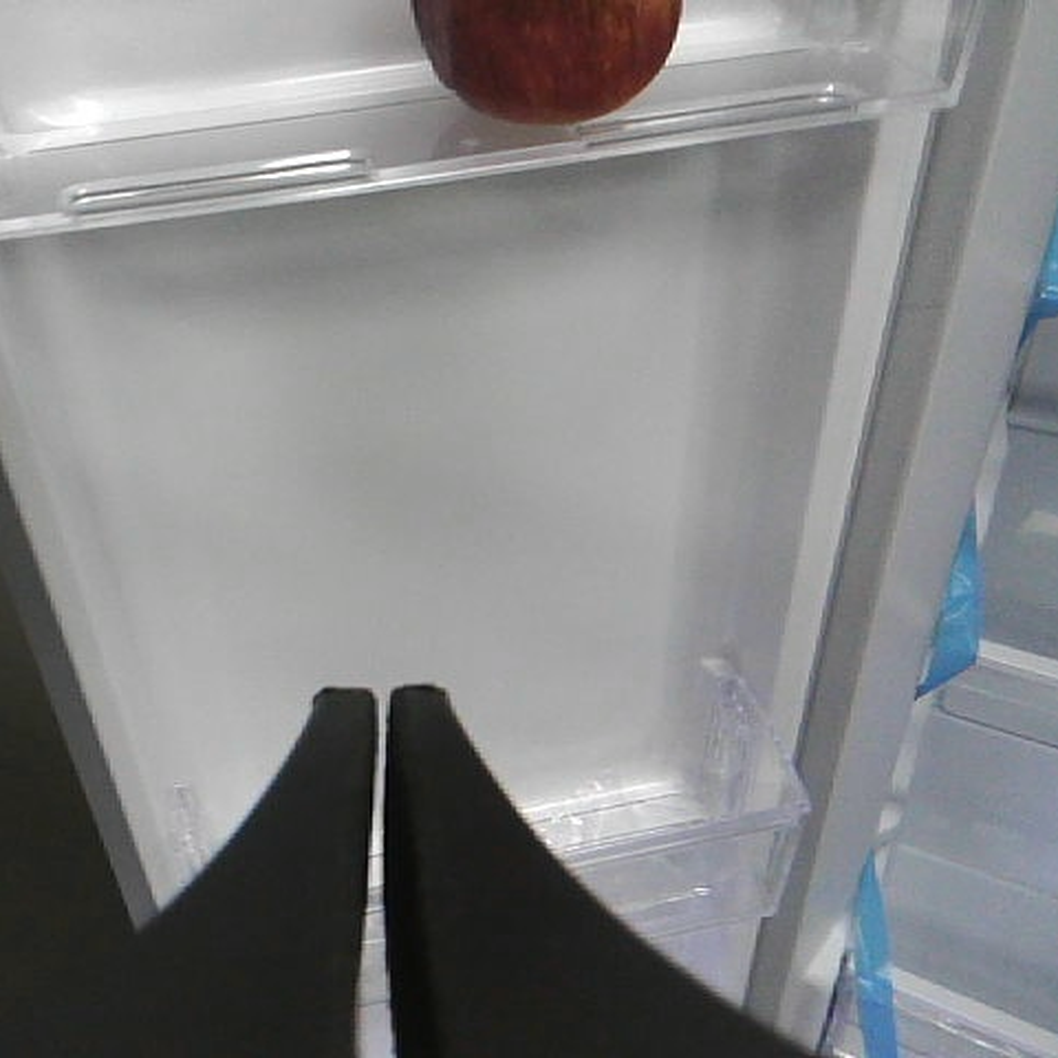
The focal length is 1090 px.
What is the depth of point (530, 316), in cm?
39.7
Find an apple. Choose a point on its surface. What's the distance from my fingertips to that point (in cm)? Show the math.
Where the fingertips would meet: at (382, 762), depth: about 12.0 cm
Apple: at (525, 60), depth: about 27.7 cm
Forward = object depth - fingertip depth = 27.7 - 12.0 = 15.7 cm
Right of the fingertips: about 3.6 cm
Down from the fingertips: about -13.9 cm
Straight-line distance = sqrt(forward^2 + right^2 + down^2) = sqrt(15.7^2 + 3.6^2 + (-13.9)^2) = 21.3 cm
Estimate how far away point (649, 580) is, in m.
0.492
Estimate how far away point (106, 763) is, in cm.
44.3
